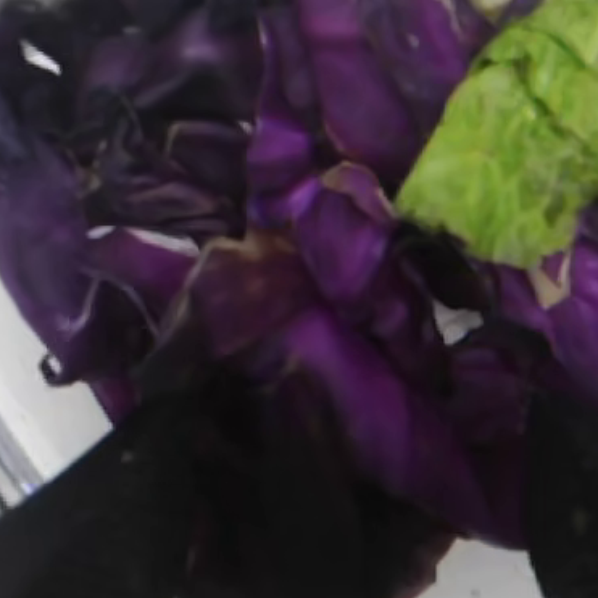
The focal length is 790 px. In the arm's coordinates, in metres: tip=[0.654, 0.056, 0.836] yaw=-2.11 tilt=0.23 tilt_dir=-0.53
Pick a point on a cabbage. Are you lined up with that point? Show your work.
Cabbage: pixel (323, 321)
Spot straight below the gripper: (361, 440)
Offset right in the image ≈ -0.006 m
Offset up in the image ≈ 0.018 m
Image right, in the arm's axes = (cos(yaw), sin(yaw)) = (cos(-2.11), sin(-2.11)) = (-0.513, -0.858)
Image up, in the arm's axes = (-sin(yaw), cos(yaw)) = (0.858, -0.513)
Move = offset right × image right + offset up × image up = -0.006 × (-0.513, -0.858) + 0.018 × (0.858, -0.513) = (0.019, -0.004) m
Target = tip + move = (0.654, 0.056) + (0.019, -0.004) = (0.673, 0.052) m
Length of the move = √(0.019² + (-0.004)²) = 0.019 m
Lined up (within 0.02 m)? 0.019 < 0.02, so yes
